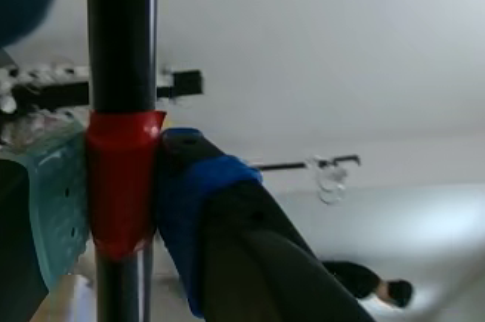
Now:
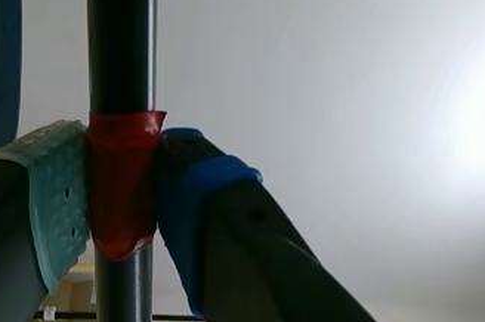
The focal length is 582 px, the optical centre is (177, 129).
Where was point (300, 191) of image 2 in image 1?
[382, 20]
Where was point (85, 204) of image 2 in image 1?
on the gripper
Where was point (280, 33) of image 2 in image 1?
out of view
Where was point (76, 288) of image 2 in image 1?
hidden
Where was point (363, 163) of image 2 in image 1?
out of view
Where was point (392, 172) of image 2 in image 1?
out of view
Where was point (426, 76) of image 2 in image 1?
out of view
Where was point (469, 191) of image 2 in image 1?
out of view
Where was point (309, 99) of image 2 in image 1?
out of view
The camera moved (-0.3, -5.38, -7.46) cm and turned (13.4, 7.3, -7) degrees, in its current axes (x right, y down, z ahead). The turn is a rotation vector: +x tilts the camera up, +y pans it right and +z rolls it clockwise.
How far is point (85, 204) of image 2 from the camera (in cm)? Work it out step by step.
In image 1: it moves with the camera, so can't triangulate
Depth by eye: about 11.9 cm
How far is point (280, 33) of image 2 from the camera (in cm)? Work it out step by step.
In image 1: out of view, so can't triangulate
Depth by eye: about 157.6 cm
